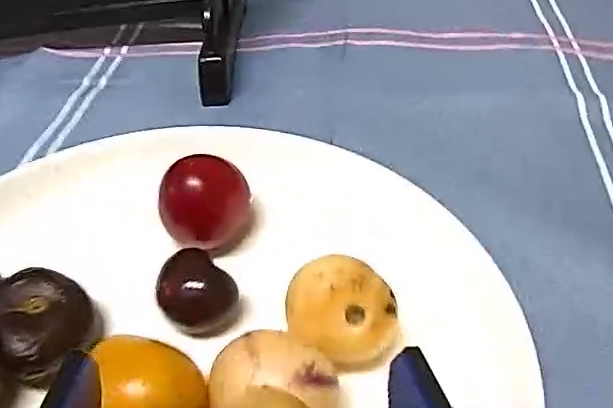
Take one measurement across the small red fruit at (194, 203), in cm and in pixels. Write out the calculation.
True size ≈ 3.6 cm
Endpoints: (158, 203), (250, 203)
Size in pixels = 250 − 158 = 92 px
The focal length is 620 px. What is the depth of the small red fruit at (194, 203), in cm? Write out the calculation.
Depth = focal length × true size ÷ size in pixels = 620 × 3.6 ÷ 92 = 24.3 cm
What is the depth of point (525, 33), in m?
0.352
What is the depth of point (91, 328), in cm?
22.1
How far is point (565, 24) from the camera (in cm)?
35.5
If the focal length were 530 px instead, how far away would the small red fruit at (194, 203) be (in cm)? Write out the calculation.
Depth = focal length × true size ÷ size in pixels = 530 × 3.6 ÷ 92 = 20.7 cm
